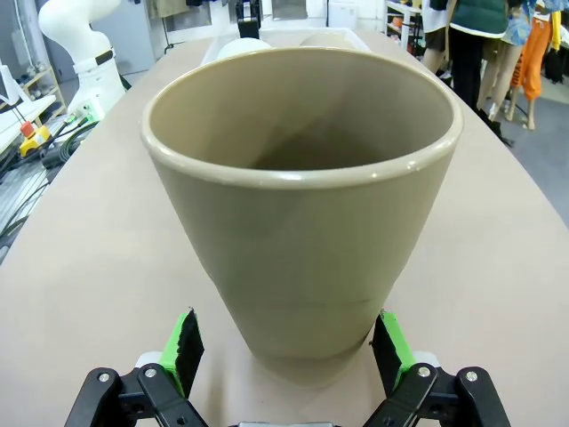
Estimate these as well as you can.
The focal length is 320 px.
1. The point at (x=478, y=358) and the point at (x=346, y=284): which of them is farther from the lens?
The point at (x=478, y=358)
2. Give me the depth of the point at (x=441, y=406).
Approx. 3.3 in
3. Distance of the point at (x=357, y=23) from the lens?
Approx. 133.9 in
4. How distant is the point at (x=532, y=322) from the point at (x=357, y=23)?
Approx. 165.0 in
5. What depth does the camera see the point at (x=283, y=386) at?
Approx. 6.9 in
